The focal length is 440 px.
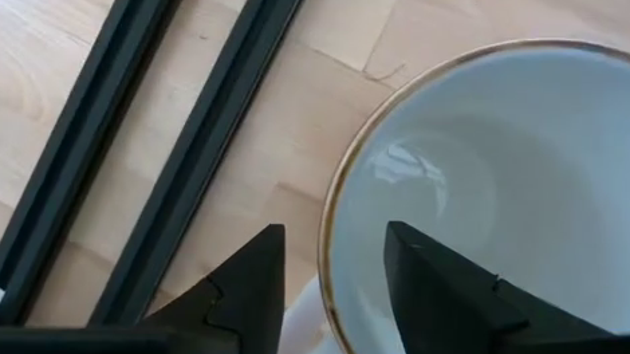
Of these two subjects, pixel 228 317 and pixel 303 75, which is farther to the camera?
pixel 303 75

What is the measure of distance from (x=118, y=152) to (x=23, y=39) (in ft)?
0.26

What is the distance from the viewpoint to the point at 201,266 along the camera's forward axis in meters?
0.22

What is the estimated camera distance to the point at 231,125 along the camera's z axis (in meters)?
0.21

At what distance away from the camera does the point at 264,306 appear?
82mm

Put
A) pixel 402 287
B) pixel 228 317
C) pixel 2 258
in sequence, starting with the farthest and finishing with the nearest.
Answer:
pixel 2 258 > pixel 402 287 > pixel 228 317

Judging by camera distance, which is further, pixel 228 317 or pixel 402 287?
pixel 402 287

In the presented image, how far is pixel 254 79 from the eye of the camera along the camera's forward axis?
0.21 m

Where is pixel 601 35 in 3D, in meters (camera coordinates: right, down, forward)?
(0.141, -0.070, 0.221)

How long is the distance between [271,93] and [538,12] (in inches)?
5.47

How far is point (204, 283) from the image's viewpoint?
7.1 centimetres

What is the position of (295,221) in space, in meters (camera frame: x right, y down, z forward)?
(-0.010, 0.023, 0.224)

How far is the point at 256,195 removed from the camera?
0.22 meters

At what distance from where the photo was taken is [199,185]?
21.3 cm

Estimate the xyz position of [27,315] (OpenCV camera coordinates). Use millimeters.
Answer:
(-154, 74, 221)

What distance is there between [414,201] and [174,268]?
126mm

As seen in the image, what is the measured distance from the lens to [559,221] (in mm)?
204

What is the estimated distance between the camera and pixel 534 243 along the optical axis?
21.0 centimetres

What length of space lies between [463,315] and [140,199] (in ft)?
0.63

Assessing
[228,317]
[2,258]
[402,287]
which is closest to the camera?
[228,317]

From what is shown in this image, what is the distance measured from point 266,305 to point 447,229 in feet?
0.48

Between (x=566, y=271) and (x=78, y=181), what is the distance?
9.48 inches

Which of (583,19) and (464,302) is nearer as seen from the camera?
(464,302)
